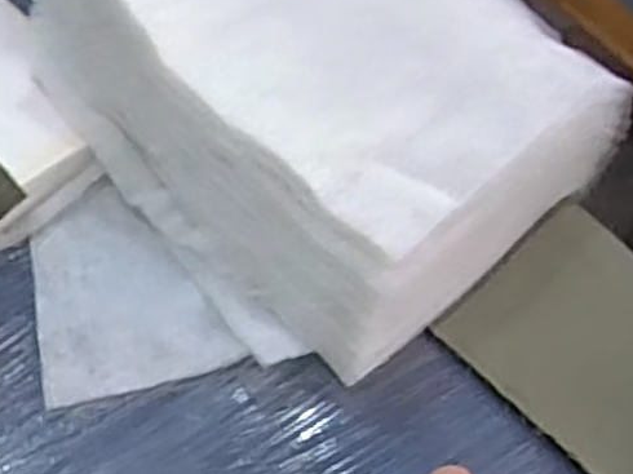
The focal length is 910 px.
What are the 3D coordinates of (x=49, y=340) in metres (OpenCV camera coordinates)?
(-0.249, 0.096, 0.841)

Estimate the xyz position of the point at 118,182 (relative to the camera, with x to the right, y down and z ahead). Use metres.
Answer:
(-0.204, -0.056, 0.924)

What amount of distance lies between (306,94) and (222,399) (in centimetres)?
29.8

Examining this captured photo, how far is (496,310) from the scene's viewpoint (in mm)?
916

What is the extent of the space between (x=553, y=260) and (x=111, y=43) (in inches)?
19.59

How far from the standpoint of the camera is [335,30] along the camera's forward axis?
93.6 centimetres

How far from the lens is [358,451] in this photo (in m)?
0.840

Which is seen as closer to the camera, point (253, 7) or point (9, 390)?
point (9, 390)

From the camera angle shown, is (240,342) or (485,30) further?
(485,30)

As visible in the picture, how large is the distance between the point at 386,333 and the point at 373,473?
0.411 feet

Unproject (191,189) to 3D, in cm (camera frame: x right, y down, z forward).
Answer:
(-12.1, -4.7, 87.7)

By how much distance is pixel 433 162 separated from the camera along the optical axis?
84.8 cm

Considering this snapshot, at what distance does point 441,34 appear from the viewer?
961 millimetres

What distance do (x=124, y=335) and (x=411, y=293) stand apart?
0.886ft

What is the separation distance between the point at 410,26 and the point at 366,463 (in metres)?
0.452

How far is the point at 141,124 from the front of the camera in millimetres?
891

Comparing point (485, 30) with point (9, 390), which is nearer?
point (9, 390)

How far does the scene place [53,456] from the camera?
0.789 m

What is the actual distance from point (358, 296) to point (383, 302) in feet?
0.077

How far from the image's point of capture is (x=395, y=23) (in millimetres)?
965

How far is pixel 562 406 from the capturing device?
0.863m
